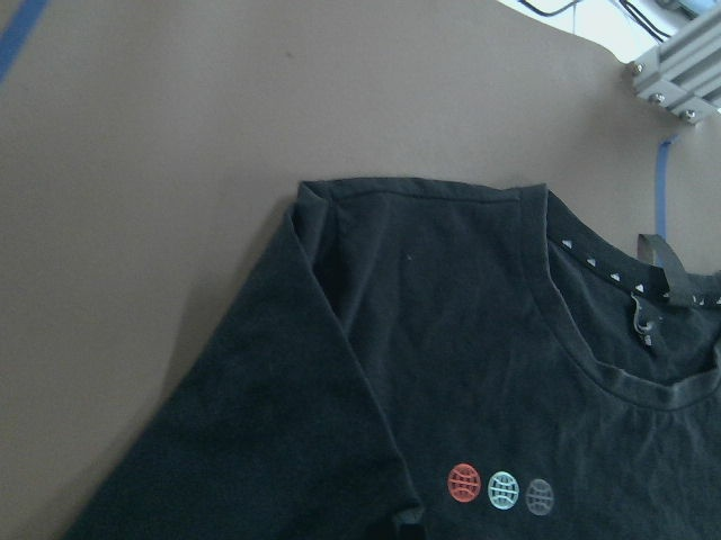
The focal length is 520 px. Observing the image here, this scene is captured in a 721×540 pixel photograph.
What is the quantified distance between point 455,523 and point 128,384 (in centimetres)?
15.8

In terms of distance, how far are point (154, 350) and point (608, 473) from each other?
0.802 feet

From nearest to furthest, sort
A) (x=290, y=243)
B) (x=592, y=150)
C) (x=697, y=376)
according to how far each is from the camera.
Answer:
(x=290, y=243) → (x=697, y=376) → (x=592, y=150)

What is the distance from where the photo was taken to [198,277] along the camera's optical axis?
0.775 feet

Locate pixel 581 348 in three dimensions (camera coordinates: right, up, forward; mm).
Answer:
(127, -43, 302)

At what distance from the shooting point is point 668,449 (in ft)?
1.007

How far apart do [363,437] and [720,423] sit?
0.254 meters

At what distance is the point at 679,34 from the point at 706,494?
0.303 meters

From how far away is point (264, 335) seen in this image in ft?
0.753

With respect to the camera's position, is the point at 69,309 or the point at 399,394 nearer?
the point at 69,309

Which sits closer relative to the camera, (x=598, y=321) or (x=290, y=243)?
(x=290, y=243)

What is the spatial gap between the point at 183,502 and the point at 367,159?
19.0 cm

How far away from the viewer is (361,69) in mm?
305

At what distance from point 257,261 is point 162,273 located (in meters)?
0.042

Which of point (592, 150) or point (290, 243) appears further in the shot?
point (592, 150)

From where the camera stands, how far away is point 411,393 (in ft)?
0.829

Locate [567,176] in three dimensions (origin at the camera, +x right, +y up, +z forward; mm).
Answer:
(136, 64, 346)

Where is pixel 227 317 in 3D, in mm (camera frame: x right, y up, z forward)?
(-59, -20, 231)

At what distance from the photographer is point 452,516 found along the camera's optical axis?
242mm

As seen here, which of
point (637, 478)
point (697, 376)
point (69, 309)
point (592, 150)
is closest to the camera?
point (69, 309)

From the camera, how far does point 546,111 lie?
0.355 meters

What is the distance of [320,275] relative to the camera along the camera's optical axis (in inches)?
9.93

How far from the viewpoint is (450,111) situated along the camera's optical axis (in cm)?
32.2
